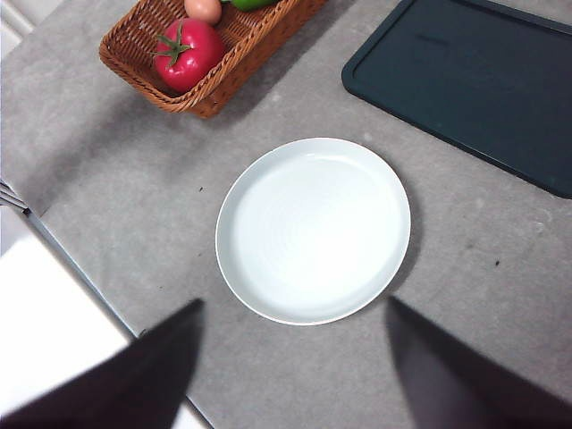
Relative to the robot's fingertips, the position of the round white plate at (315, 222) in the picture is higher.
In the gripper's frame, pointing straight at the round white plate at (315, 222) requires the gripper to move down.
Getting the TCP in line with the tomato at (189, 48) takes 0.115 m left and 0.080 m up.
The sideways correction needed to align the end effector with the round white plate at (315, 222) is 0.021 m right.
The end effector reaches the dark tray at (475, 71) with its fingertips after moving 0.180 m right, 0.058 m up and 0.320 m forward.
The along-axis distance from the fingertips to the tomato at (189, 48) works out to 0.384 m.
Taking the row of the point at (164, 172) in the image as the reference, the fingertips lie below it.
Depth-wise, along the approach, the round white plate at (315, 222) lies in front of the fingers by 0.253 m.
